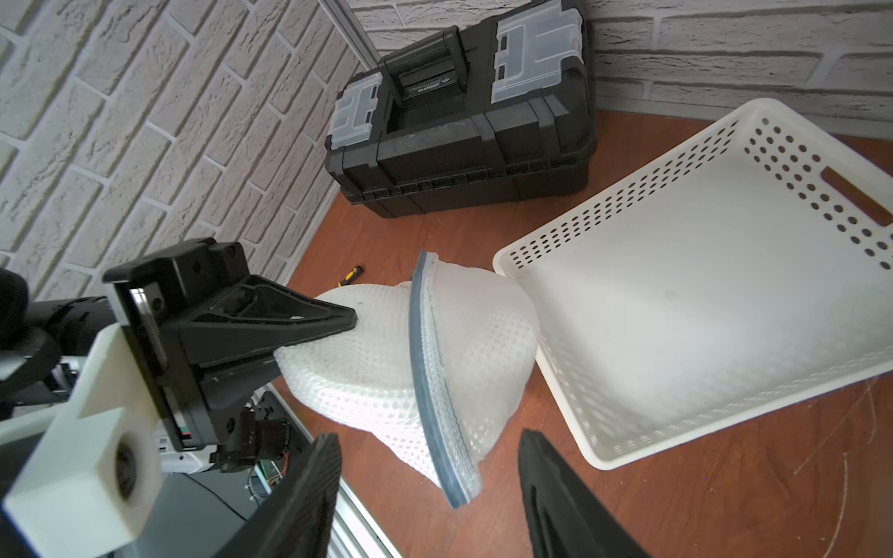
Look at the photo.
Query: how far the white perforated basket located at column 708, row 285 from gripper fingers
In millimetres, please. Roughly is fine.
Result: about 434 mm
Query: Does the hand have to go higher or lower in its camera image to point at the black toolbox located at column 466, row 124?
Result: up
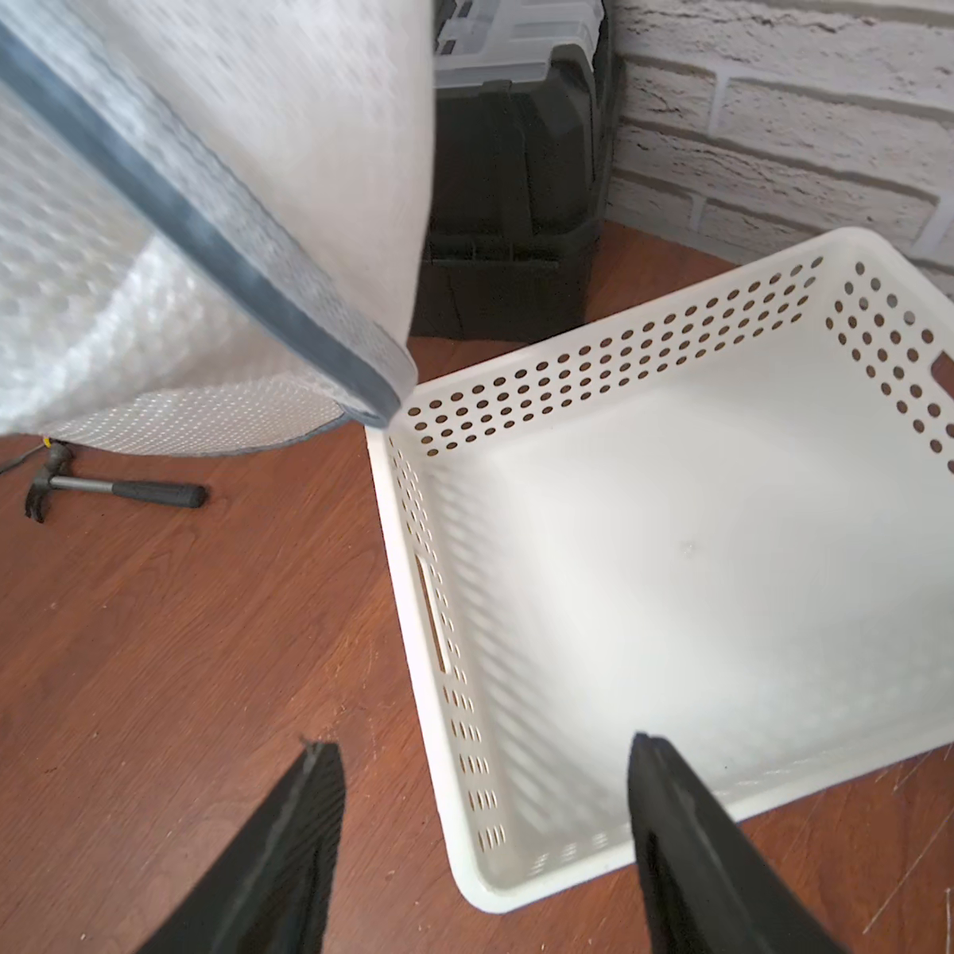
Query: how far the white perforated basket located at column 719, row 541 from gripper fingers
In millimetres, please. Roughly is fine.
Result: about 282 mm
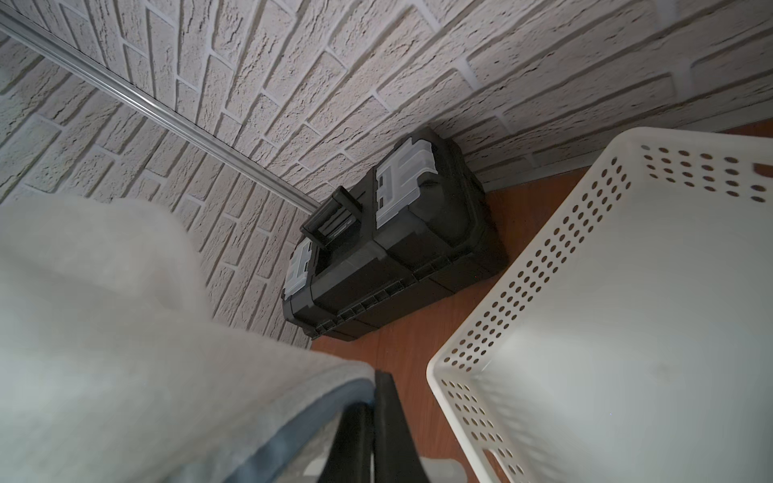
Query: how far the black toolbox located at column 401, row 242 from gripper fingers
In millimetres, please. Roughly is fine.
Result: about 269 mm
